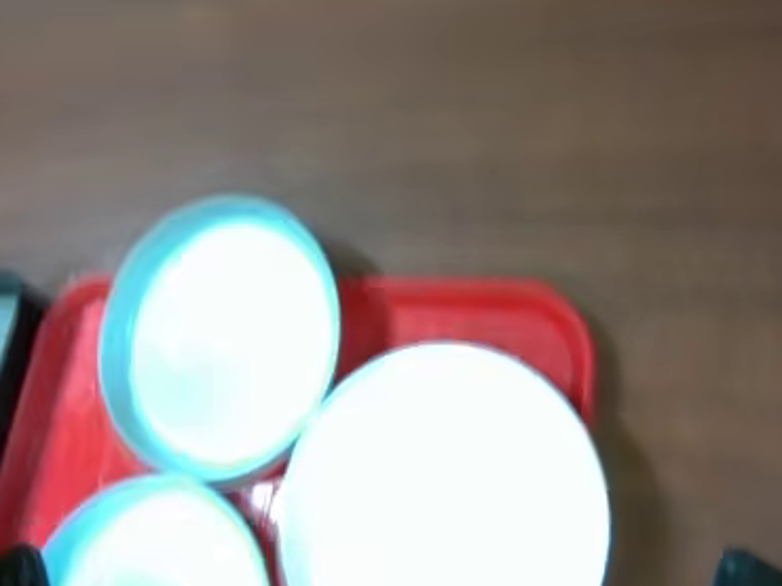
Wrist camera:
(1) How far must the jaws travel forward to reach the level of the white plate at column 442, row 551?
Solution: About 218 mm, forward only.
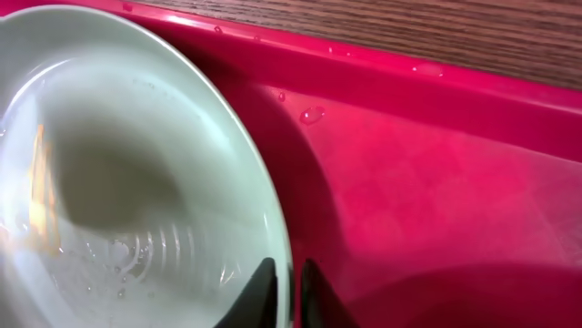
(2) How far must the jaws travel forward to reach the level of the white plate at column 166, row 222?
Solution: About 23 mm, forward only.
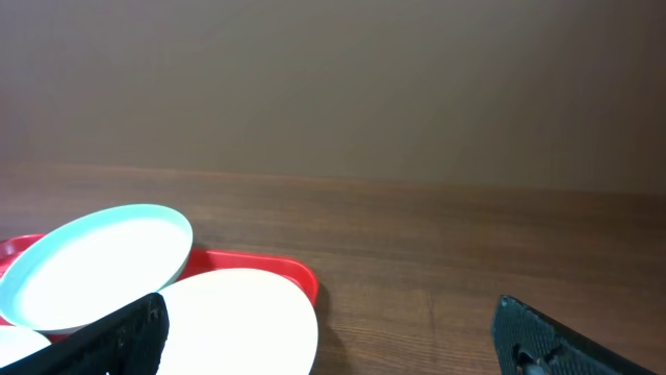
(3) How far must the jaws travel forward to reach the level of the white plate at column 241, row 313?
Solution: About 167 mm, forward only.
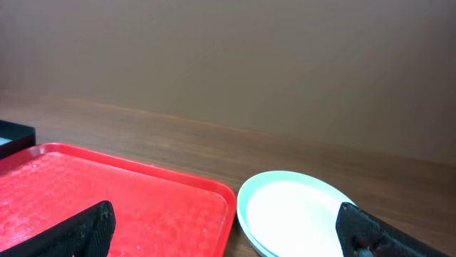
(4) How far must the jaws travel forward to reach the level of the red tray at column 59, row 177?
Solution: About 241 mm, forward only.
